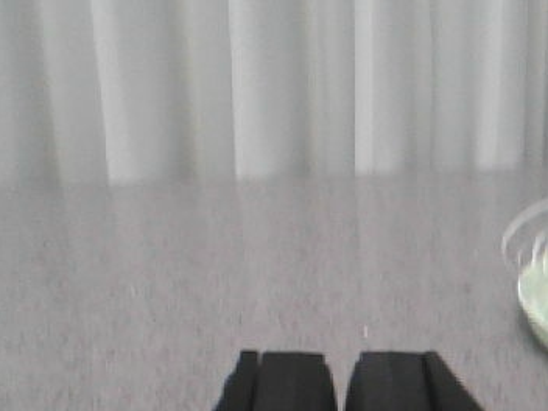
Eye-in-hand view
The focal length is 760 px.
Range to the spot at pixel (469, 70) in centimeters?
77.8
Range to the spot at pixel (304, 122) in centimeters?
80.3
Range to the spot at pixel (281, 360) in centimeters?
11.1
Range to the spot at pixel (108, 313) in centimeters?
47.0
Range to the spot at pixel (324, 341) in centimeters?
40.6
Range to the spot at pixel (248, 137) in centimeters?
79.4
